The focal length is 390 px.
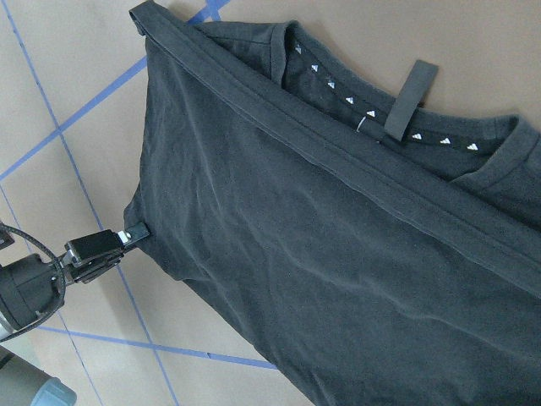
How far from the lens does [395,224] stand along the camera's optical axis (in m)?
0.299

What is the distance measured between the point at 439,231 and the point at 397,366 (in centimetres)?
14.7

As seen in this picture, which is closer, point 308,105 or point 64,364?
point 308,105

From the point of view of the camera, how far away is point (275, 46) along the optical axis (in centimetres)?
31.9

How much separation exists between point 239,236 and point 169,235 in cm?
14.1

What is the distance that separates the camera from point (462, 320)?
11.20 inches

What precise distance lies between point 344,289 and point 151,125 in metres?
0.293

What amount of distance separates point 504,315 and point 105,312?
705 millimetres

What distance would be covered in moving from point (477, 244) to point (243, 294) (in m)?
0.275

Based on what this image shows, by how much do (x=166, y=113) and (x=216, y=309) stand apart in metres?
0.252

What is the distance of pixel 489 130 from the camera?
0.821 feet

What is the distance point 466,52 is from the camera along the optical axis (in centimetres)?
25.0

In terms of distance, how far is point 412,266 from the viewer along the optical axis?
30.3cm

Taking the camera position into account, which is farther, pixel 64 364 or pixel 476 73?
pixel 64 364

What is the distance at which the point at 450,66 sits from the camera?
0.845 feet

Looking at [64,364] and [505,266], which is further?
[64,364]

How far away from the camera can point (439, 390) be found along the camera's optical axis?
0.322 metres

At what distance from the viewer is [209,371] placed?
0.583 metres

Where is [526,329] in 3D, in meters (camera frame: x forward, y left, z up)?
(0.256, -0.168, -0.084)

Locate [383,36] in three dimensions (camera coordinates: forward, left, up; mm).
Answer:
(276, -79, 117)

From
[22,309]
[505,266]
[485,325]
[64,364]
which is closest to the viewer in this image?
[505,266]

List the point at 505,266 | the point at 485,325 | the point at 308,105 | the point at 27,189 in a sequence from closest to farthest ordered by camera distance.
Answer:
the point at 505,266, the point at 485,325, the point at 308,105, the point at 27,189

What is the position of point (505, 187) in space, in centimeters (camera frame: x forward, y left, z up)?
(25.3, -15.2, 0.9)
